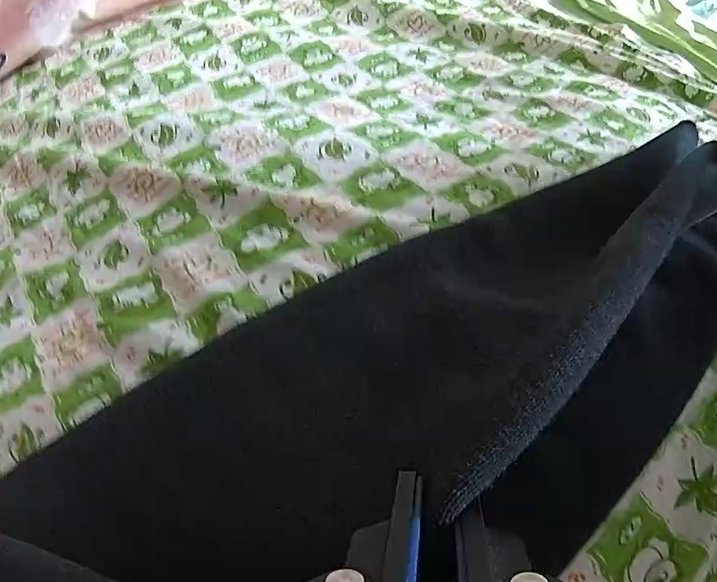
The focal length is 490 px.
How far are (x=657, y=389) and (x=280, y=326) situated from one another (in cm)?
16.7

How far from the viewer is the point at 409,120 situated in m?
0.343

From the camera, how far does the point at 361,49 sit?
0.424m

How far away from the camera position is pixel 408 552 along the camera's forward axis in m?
0.080

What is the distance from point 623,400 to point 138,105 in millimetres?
406

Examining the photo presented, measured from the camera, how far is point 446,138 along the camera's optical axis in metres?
0.325

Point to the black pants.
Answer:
(305, 339)

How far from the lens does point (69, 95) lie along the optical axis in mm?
371

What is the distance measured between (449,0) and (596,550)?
57.5 centimetres

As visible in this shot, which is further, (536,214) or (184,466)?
(536,214)

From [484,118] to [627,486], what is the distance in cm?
28.2

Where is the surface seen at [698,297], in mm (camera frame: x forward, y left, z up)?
(212, -178, 2)

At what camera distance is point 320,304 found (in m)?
0.200

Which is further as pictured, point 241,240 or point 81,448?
point 241,240

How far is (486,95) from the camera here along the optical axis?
1.232 ft

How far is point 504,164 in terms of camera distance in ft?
0.988

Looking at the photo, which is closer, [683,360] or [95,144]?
[683,360]

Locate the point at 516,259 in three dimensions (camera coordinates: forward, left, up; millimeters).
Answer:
(207, -69, 15)
